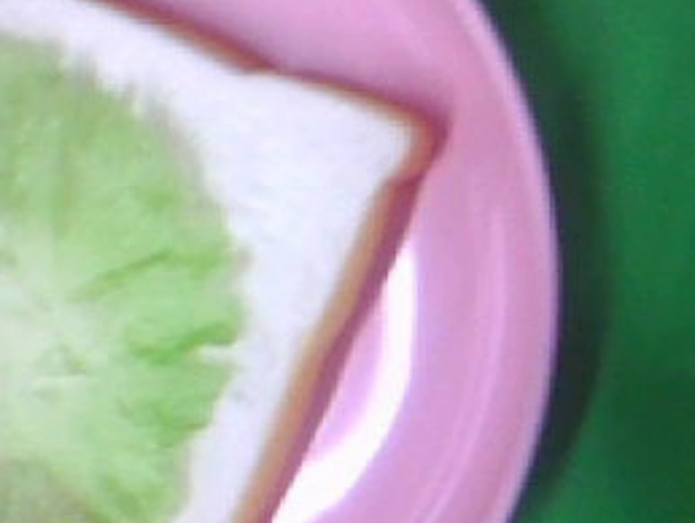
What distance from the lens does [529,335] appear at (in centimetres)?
25.9

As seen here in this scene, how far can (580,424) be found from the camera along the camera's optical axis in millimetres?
281

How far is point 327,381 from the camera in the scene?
281mm

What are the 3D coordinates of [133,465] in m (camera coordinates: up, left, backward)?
(-0.043, 0.045, -0.278)

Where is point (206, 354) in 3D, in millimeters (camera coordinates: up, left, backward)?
(-19, 29, -272)

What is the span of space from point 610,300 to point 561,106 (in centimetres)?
4.1

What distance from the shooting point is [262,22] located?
0.937 ft

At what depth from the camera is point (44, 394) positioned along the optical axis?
0.28 meters

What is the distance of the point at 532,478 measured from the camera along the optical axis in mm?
285

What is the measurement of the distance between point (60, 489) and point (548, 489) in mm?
104

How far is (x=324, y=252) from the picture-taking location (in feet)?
0.88

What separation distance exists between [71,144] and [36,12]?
0.03 m

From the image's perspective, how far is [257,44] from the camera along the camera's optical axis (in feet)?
0.94

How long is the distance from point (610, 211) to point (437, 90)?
0.04 m

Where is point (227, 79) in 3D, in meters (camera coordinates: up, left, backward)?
(0.036, 0.024, -0.269)

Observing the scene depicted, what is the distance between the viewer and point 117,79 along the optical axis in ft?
0.90

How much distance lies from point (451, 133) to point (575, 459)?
7.3 cm

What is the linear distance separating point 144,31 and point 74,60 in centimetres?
1.6
